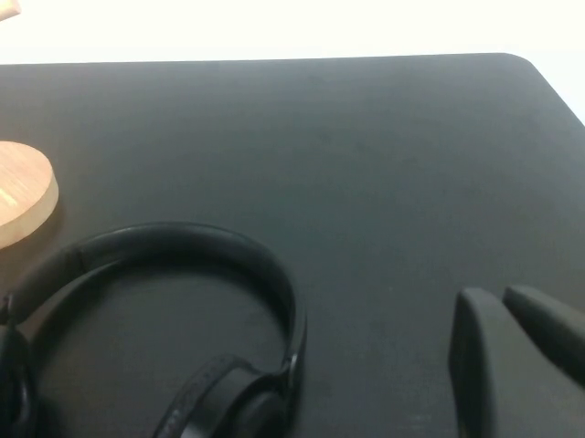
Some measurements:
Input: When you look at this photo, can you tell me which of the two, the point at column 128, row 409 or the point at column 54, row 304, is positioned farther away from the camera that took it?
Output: The point at column 54, row 304.
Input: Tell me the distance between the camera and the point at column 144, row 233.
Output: 0.375 m.
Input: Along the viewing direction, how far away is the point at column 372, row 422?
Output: 0.291 m.
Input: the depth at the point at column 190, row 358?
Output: 0.324 m.
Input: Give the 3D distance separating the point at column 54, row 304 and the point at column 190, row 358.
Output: 0.099 m.
